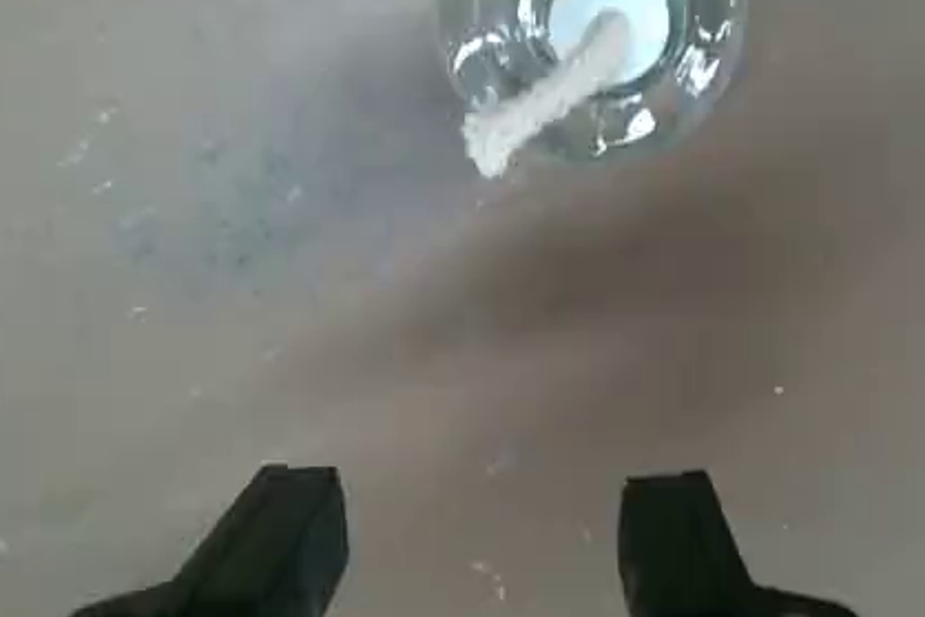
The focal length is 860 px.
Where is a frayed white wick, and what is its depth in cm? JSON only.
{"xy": [494, 131], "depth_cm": 15.7}
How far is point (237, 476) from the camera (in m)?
0.294
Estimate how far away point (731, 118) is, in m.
0.265
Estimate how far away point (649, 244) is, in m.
0.274
